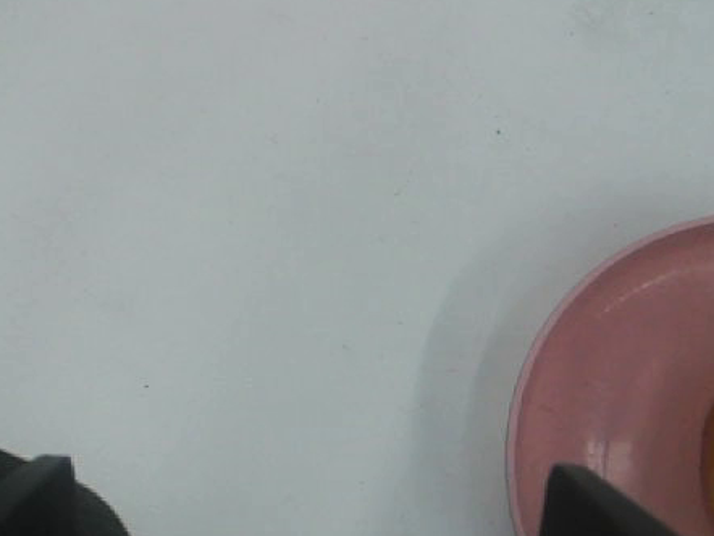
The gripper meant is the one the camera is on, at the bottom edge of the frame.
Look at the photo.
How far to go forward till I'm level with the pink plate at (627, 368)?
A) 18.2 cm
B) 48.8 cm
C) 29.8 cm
A
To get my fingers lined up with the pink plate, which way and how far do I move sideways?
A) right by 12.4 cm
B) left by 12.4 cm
A
